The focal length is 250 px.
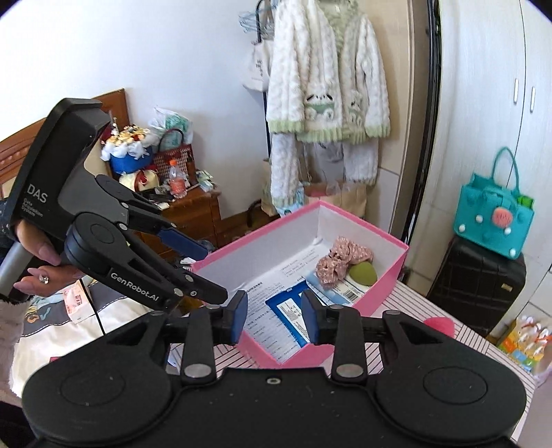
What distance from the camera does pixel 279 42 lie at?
2.327 feet

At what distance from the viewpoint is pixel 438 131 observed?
0.802m

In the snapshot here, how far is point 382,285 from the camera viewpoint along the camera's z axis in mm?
357

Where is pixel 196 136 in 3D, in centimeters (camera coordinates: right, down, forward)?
(-42.7, -57.6, 131.1)

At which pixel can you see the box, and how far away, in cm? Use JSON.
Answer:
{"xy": [345, 221], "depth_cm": 47.2}

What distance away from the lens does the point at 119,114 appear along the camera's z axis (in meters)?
0.975

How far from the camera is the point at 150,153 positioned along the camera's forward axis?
3.465 ft

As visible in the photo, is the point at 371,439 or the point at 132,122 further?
the point at 132,122

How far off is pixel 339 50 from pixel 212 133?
2.782 ft

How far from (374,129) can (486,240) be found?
64.9cm

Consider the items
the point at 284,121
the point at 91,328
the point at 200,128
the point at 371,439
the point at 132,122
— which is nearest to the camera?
the point at 371,439

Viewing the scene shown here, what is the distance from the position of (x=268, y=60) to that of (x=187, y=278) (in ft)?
4.147

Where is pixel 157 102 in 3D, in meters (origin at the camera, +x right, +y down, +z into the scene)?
(-0.594, -0.702, 1.086)

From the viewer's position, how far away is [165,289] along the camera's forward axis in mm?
149

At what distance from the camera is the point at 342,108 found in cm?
89.4

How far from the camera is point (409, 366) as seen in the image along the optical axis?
0.173 ft

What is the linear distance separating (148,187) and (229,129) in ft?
2.005

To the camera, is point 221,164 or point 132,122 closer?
point 132,122
